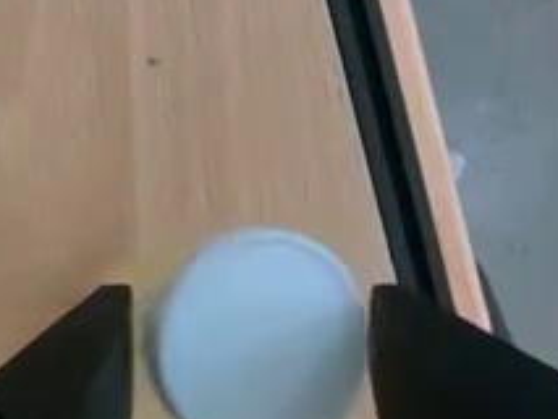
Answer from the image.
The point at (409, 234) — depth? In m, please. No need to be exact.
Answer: 0.18 meters
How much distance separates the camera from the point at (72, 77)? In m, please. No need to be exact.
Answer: 0.16 meters
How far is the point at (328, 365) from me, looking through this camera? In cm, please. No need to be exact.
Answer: 10 centimeters
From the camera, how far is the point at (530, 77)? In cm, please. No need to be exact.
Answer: 134 centimeters
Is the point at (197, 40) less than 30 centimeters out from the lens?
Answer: yes
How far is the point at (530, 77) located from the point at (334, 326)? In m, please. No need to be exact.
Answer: 1.31 meters
